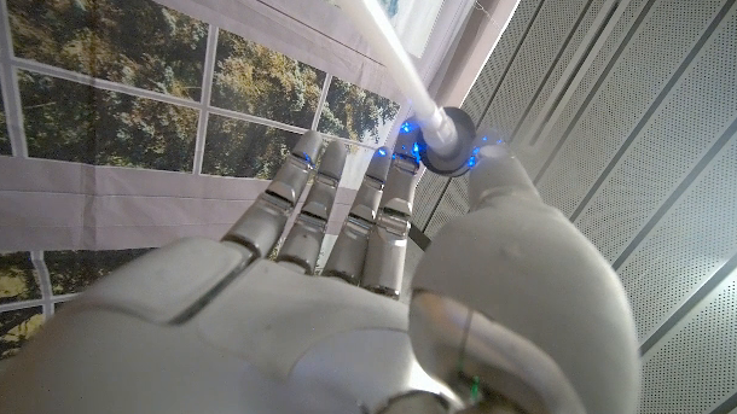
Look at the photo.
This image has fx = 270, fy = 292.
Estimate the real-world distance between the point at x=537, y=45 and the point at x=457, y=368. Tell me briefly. Approximately 59.5 inches.
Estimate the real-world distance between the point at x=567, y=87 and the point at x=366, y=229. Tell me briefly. Approximately 53.1 inches.
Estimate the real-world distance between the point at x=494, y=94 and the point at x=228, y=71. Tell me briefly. Approximately 48.5 inches.
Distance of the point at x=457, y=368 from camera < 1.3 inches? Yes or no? No
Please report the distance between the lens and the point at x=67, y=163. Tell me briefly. 16.0 inches, roughly.
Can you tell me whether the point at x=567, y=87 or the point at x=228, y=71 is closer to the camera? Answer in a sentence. The point at x=228, y=71 is closest.
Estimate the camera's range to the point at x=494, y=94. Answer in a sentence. That's 51.2 inches.
